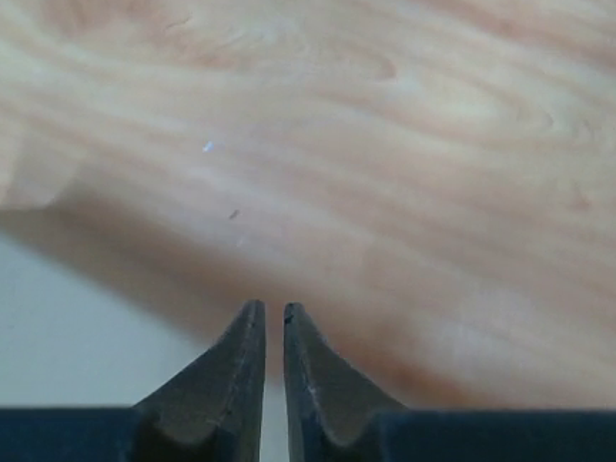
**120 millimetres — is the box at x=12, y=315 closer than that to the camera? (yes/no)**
No

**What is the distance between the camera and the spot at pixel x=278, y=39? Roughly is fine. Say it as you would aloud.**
Two hundred twenty-eight millimetres

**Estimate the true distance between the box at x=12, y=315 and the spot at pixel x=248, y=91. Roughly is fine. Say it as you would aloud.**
One hundred twenty-six millimetres

